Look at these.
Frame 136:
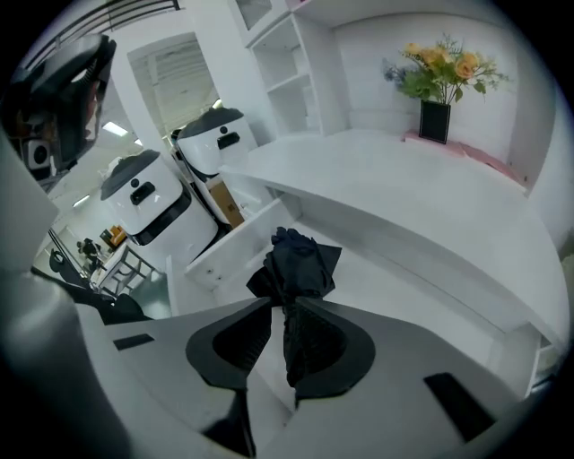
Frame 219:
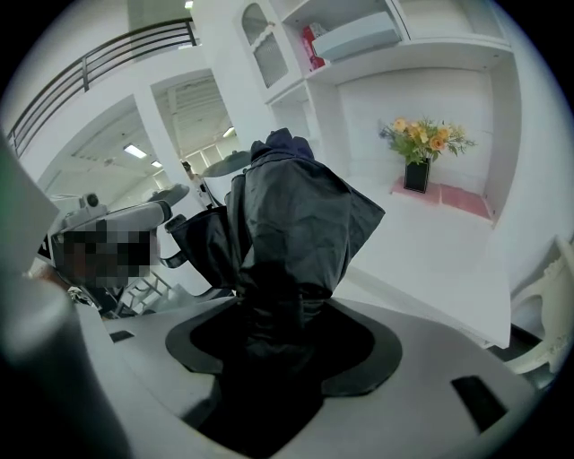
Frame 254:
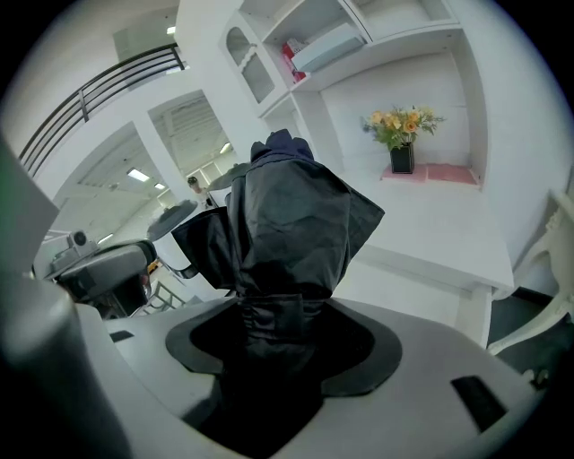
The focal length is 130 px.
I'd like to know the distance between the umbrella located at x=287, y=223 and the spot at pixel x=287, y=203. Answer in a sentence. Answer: That's roughly 0.014 m.
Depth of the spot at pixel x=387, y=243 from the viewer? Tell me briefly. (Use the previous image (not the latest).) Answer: Depth: 0.292 m.
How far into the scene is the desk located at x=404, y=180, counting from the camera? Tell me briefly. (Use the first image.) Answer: 0.155 m, roughly.
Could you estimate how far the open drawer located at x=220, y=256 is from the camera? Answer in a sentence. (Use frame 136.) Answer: It's about 0.241 m away.
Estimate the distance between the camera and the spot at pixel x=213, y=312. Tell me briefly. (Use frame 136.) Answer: About 0.070 m from the camera.
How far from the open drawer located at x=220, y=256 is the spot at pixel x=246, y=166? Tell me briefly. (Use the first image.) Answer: Roughly 0.293 m in a straight line.
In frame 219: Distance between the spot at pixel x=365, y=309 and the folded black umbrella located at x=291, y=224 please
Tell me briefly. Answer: Close to 0.075 m.
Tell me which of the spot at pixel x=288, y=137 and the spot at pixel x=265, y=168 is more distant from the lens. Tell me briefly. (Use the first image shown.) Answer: The spot at pixel x=288, y=137, I'd say.
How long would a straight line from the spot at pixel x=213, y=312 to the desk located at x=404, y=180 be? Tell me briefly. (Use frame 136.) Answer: Around 0.262 m.
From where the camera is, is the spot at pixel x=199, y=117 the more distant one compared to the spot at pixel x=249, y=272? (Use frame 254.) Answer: yes
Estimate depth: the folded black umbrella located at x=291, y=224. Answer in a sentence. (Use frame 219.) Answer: That's 0.089 m.
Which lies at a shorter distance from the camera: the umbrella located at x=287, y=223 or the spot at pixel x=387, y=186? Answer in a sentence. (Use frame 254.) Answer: That's the umbrella located at x=287, y=223.
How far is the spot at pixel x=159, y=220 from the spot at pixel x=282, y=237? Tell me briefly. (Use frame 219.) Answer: approx 0.130 m
